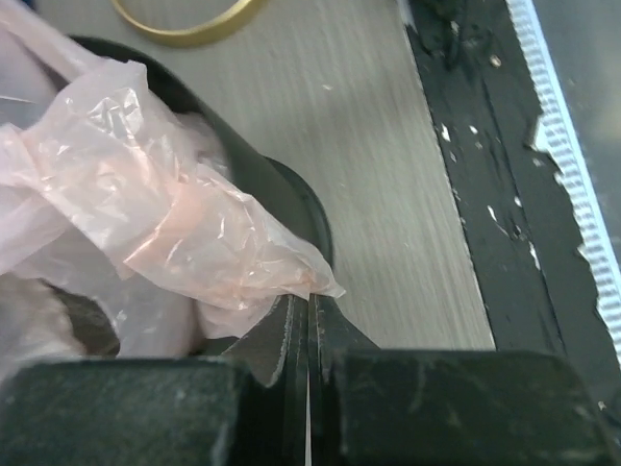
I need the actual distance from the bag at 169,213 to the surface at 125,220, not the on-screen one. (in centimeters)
1.6 cm
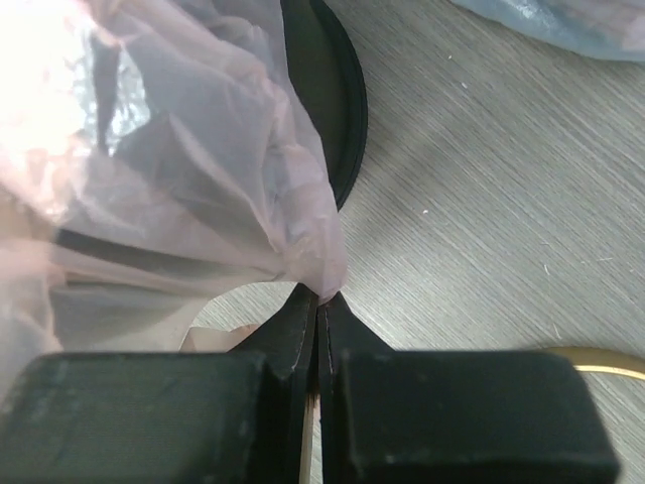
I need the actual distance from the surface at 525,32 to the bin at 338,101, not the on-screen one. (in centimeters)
12.2 cm
